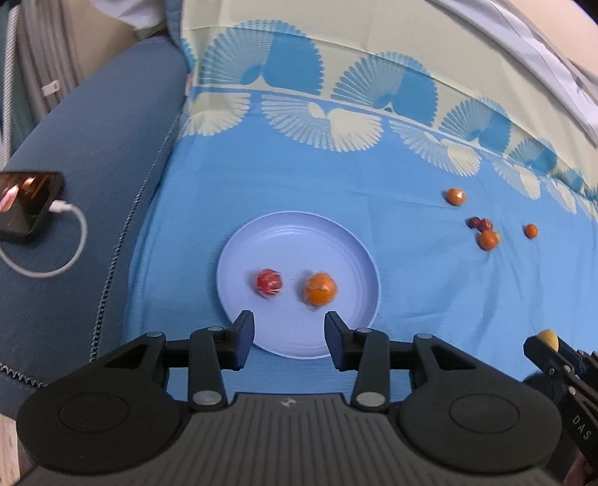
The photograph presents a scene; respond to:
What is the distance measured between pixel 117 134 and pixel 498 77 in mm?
854

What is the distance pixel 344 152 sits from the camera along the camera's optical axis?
0.517m

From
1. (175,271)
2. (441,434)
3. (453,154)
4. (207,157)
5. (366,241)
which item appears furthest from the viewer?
(453,154)

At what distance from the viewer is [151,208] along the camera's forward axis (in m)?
0.374

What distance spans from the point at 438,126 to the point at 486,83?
0.200m

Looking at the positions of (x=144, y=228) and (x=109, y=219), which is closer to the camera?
(x=109, y=219)

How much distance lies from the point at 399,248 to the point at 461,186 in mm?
274

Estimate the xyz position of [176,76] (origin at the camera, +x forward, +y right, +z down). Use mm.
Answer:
(425, -220, -333)

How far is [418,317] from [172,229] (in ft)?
1.181

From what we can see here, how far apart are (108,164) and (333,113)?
47.9 cm

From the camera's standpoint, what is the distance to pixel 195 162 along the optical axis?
0.445 metres

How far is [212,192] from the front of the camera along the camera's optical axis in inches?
16.36

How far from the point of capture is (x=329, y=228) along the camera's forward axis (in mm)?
385

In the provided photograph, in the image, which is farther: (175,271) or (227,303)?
(175,271)

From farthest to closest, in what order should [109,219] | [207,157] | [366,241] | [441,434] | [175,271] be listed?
[207,157]
[366,241]
[175,271]
[109,219]
[441,434]

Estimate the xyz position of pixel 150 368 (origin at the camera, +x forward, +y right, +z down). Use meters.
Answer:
(0.069, -0.042, 0.035)

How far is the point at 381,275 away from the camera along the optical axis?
14.91 inches

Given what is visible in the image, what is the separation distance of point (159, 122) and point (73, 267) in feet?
0.954

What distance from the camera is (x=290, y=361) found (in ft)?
0.972

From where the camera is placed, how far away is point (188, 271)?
0.337 metres

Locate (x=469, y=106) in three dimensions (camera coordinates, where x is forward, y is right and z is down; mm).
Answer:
(554, 474, -380)

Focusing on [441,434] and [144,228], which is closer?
[441,434]

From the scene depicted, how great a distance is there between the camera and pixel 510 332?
34.1 cm
